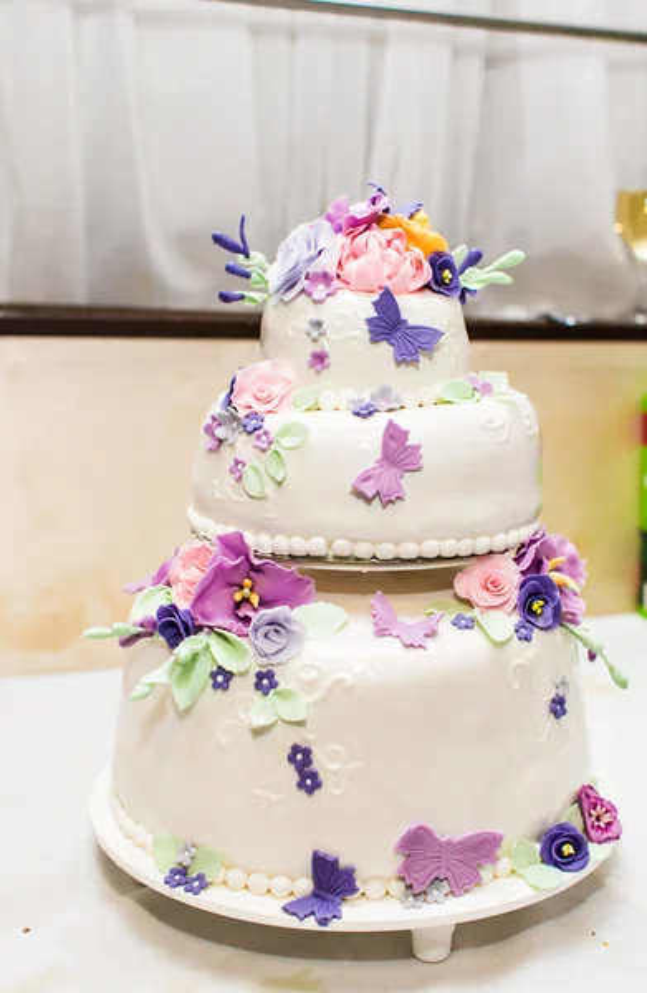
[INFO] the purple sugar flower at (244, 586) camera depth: 100 cm
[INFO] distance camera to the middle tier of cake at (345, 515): 99 cm
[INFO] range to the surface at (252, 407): 104 cm
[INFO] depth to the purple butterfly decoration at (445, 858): 96 cm
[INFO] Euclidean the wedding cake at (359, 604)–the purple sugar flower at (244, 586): 8 cm
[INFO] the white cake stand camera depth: 95 cm
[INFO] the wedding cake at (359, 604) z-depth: 101 cm
